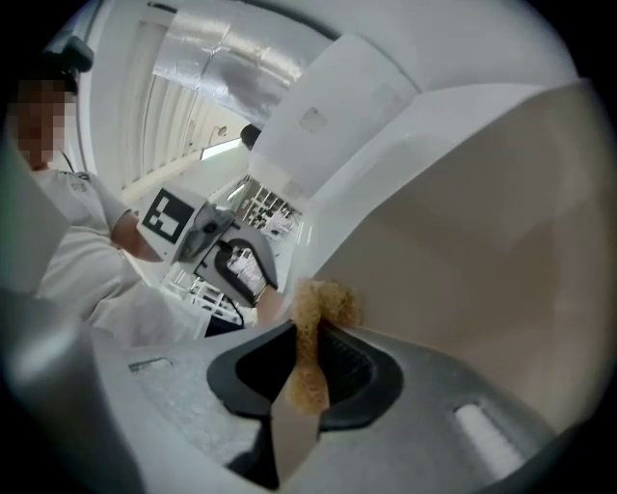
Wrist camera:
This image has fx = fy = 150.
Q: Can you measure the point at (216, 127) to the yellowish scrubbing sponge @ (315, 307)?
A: 348.2 cm.
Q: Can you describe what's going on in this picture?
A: A gripper with black-padded jaws is holding a tan, porous-looking piece in front of a large pale panel. To the left, a person in white clothing with a blurred face holds another gripper-like device with a black-and-white square marker on it. Pale walls, a shiny silver sheet and white racks can be seen behind.
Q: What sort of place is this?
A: It looks like an indoor space with pale walls and white wire racks in the background.
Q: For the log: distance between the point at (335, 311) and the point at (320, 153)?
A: 38.8 cm.
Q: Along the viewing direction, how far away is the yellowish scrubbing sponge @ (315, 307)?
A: 10.4 cm.
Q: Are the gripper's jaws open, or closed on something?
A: Closed on something
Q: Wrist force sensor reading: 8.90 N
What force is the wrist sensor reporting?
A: The wrist sensor is reporting a force of 8.90 N.
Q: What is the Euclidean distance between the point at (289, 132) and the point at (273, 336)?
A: 44.2 cm.
